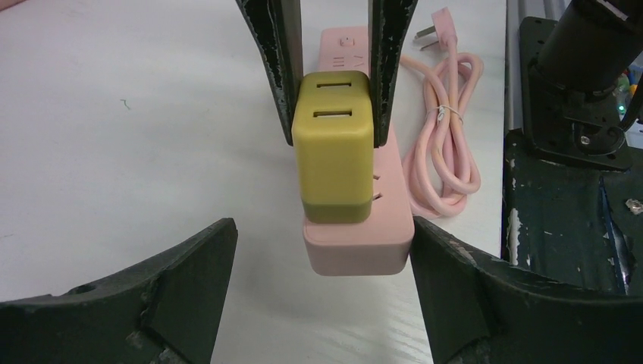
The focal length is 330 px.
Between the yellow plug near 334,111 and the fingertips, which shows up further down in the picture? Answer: The fingertips
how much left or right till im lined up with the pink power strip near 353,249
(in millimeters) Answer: right 12
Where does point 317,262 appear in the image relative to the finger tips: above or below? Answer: Below
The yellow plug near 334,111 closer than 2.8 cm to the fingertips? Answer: No
